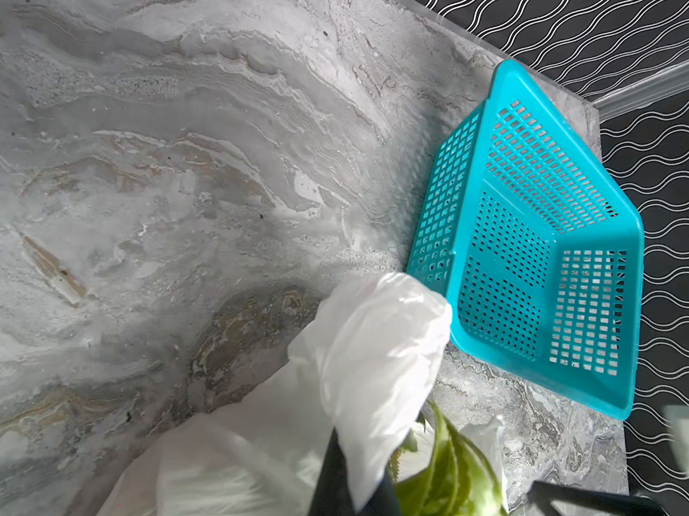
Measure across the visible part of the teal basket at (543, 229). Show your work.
Physical size ≈ 37.0 cm
Opposite edges: (440, 146), (635, 385)
Apparent size = √((635 - 440)² + (385 - 146)²) = 308 px
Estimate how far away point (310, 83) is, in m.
0.30
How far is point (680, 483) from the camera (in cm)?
58.7
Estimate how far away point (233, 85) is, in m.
0.27
